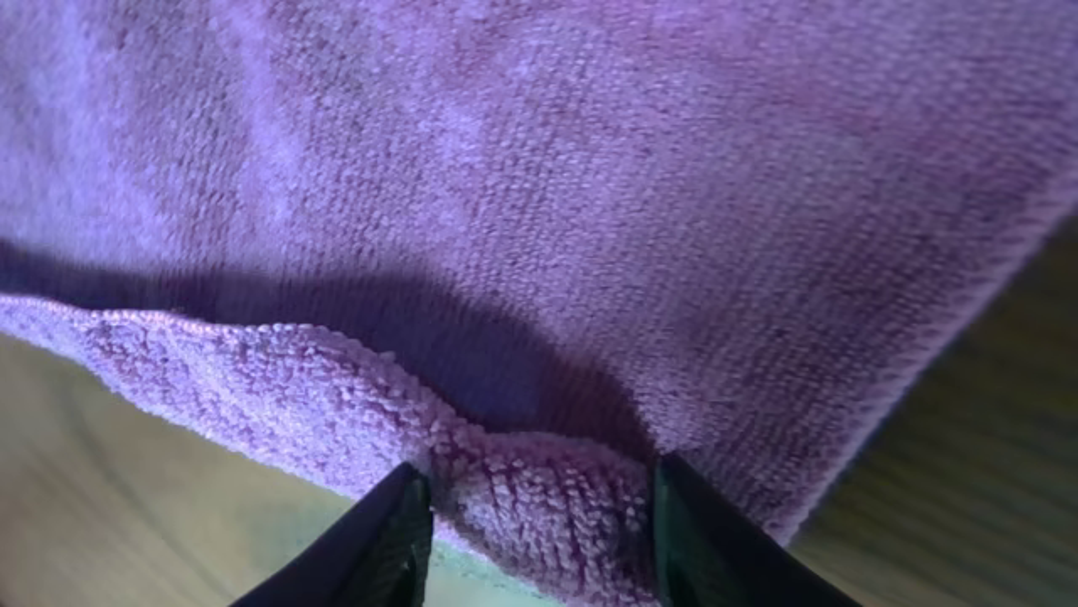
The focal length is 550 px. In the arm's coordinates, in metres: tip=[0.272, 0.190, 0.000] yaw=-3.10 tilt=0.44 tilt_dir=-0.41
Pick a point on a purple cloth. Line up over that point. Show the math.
Purple cloth: at (664, 213)
Going straight down, the gripper lands at: (537, 495)
Error right in the image ≈ 0.017 m
Error up in the image ≈ 0.049 m
Image right, in the arm's axes = (cos(yaw), sin(yaw)) = (cos(-3.10), sin(-3.10)) = (-0.999, -0.042)
Image up, in the arm's axes = (-sin(yaw), cos(yaw)) = (0.042, -0.999)
Move = error right × image right + error up × image up = 0.017 × (-0.999, -0.042) + 0.049 × (0.042, -0.999) = (-0.015, -0.050) m
Goal = tip + move = (0.272, 0.190) + (-0.015, -0.050) = (0.257, 0.140) m
Length of the move = √((-0.015)² + (-0.050)²) = 0.052 m
Lined up before moving (within 0.02 m)? 0.052 ≥ 0.02, so no
